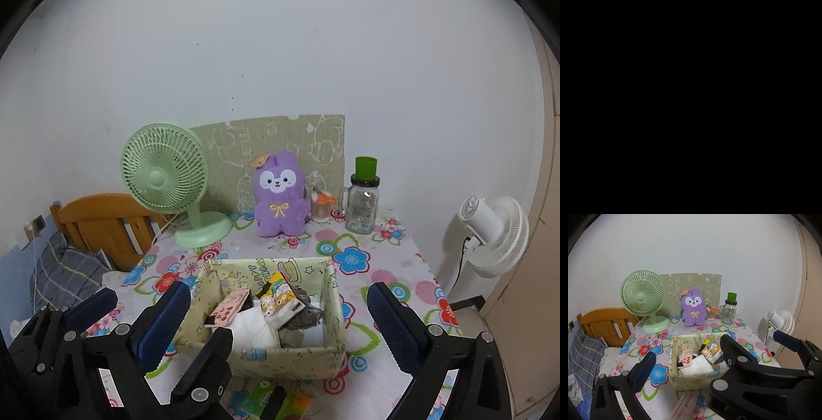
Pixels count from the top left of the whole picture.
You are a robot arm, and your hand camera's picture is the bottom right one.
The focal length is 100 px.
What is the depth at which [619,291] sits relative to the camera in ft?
1.629

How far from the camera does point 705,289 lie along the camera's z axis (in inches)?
23.07

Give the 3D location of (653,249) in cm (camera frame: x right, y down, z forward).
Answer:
(-25.5, -44.7, 40.9)

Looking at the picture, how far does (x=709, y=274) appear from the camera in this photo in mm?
540

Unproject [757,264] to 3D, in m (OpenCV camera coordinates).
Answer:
(0.448, -0.437, 0.509)

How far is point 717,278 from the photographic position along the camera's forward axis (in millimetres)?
558

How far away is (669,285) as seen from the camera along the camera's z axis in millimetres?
550

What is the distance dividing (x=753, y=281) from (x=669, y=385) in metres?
0.787

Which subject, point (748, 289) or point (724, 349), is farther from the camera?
point (748, 289)

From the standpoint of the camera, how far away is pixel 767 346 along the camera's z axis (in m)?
1.027

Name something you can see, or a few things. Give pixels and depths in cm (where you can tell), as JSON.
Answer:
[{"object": "pale yellow fabric box", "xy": [682, 378], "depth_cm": 18.5}, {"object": "purple plush rabbit", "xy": [693, 309], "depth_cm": 51.8}, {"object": "green desk fan", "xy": [644, 299], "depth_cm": 35.1}, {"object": "wooden headboard", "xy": [604, 323]}, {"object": "green lid", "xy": [732, 297], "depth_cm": 49.1}]

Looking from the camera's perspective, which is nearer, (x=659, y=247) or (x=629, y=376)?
(x=629, y=376)

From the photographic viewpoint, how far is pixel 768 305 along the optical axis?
689mm

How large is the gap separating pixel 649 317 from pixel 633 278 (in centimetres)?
34.1

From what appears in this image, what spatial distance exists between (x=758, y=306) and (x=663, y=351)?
0.771m

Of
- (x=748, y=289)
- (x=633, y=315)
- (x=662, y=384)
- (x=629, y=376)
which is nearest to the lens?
(x=629, y=376)

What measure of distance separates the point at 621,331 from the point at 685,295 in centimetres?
60.1

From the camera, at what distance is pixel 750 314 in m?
0.719
